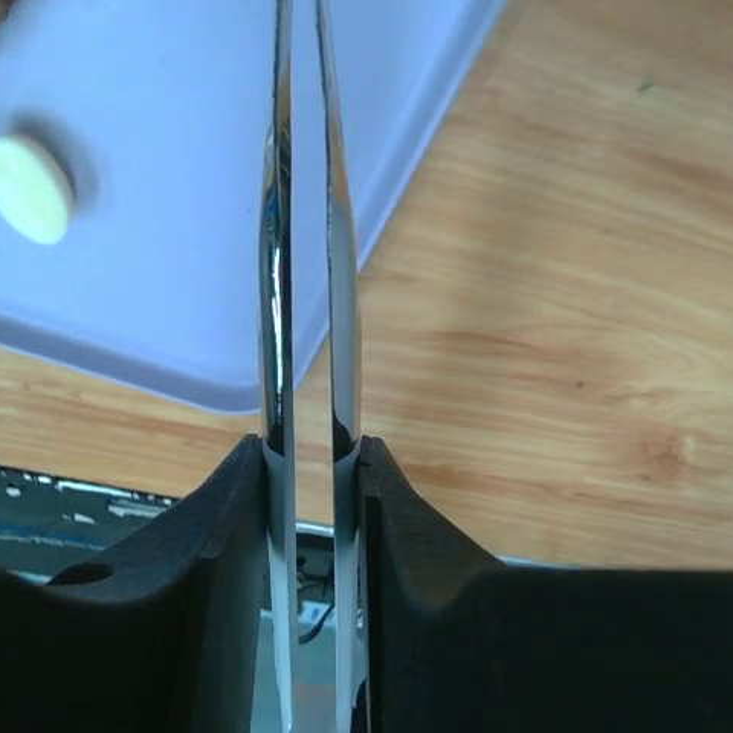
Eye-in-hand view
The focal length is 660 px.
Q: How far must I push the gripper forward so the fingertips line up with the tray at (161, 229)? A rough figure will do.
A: Approximately 12 cm.
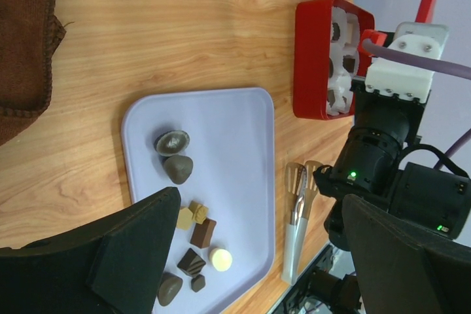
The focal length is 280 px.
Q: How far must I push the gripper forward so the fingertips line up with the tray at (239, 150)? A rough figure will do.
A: Approximately 18 cm.
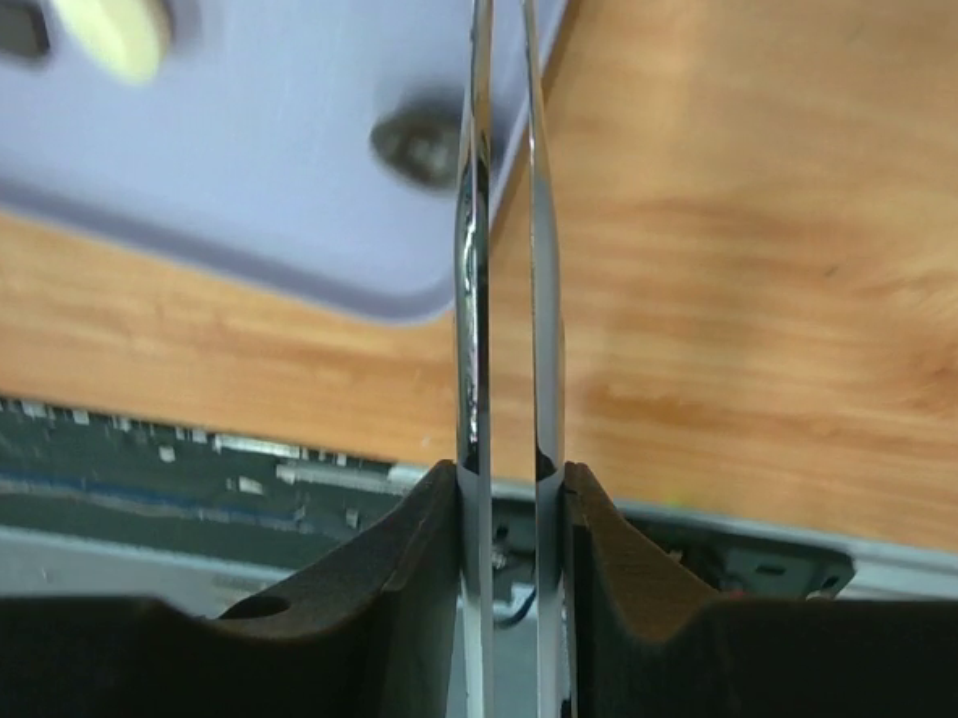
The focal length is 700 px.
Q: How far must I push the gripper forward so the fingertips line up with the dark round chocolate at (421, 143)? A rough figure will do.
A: Approximately 11 cm.
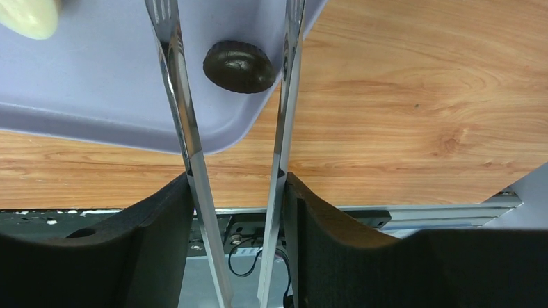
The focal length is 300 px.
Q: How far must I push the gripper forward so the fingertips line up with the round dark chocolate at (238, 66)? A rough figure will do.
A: Approximately 4 cm.
